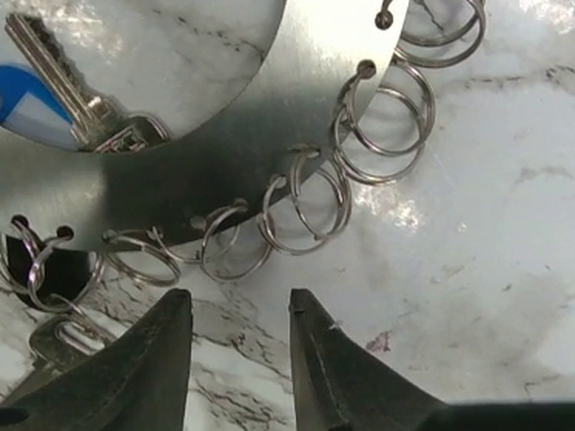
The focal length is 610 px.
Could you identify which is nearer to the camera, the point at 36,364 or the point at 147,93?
the point at 147,93

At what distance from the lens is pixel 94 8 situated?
0.137 meters

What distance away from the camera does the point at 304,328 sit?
0.113 meters

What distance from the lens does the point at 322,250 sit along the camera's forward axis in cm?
16.8

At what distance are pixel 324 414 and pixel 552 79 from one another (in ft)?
0.362

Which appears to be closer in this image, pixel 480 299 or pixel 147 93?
pixel 147 93

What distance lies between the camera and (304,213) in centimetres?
16.2

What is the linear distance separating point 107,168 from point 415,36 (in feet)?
0.262

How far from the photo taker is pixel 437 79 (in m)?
0.147

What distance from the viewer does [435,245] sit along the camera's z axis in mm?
168

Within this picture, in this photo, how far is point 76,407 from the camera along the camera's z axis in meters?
0.077

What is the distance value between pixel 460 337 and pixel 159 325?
0.103 metres

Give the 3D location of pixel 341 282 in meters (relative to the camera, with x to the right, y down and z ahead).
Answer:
(0.015, 0.019, 0.173)

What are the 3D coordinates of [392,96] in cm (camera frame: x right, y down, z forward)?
(2.5, -2.9, 14.9)

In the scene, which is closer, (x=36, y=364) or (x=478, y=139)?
(x=478, y=139)

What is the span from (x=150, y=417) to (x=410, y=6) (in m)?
0.104

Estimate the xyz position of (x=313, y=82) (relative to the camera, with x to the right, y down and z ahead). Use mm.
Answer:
(6, -31, 142)

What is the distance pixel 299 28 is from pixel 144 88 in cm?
4.0

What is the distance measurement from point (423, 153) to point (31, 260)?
0.107 m

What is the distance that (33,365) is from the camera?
18.4 cm

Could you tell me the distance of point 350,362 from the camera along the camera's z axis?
0.096 meters
